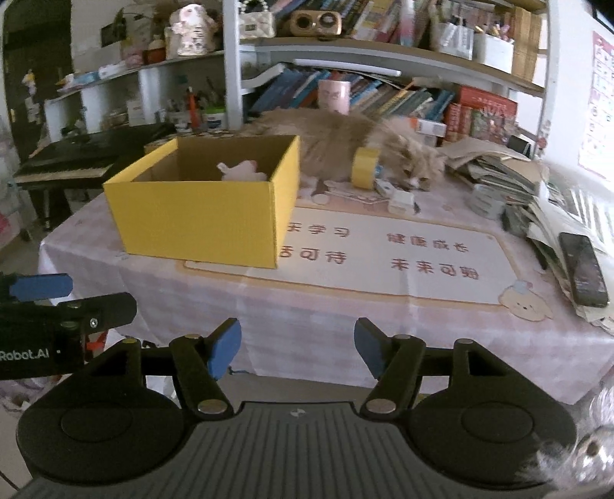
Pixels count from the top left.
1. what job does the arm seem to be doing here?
probably tidying the tabletop
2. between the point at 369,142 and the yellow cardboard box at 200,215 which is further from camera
the point at 369,142
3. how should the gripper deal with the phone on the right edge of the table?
gently, without pressing the screen
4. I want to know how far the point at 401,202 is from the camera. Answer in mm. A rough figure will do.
about 467 millimeters
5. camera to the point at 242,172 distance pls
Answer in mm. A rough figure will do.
about 434 millimeters
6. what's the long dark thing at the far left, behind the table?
It looks like a black piano-style keyboard.
